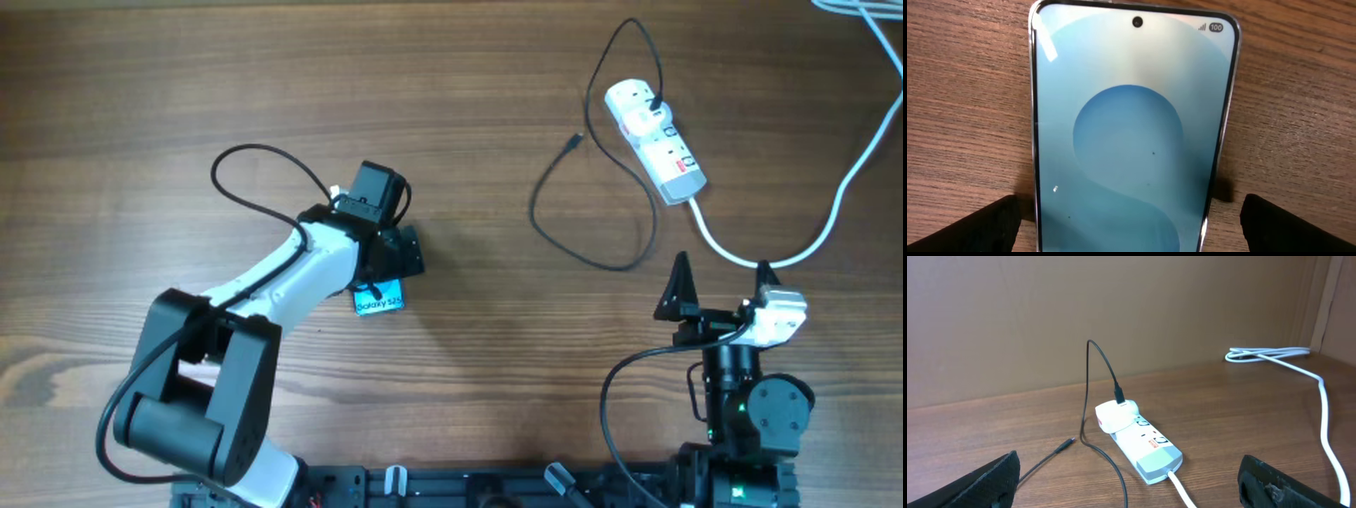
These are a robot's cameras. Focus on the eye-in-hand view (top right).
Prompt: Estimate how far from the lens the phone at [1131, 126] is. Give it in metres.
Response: 0.087 metres

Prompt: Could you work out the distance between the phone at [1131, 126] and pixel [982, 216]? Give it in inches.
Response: 2.3 inches

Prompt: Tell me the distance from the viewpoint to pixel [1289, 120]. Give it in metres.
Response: 0.095 metres

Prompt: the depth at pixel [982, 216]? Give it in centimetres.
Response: 7.3 centimetres

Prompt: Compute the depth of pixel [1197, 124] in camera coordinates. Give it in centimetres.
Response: 9.0 centimetres

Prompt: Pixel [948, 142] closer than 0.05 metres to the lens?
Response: No

